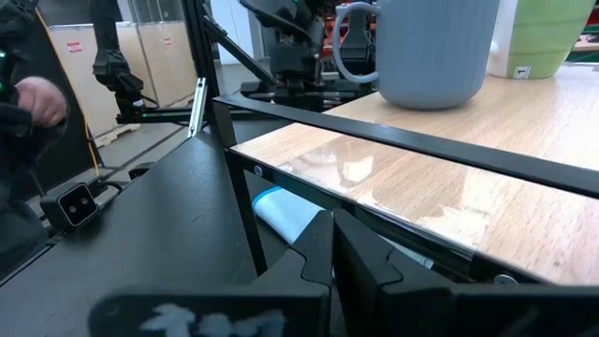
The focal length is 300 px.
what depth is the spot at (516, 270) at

9.4 cm.

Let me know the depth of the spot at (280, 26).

42.0 cm.

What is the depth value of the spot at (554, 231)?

10.8 cm.

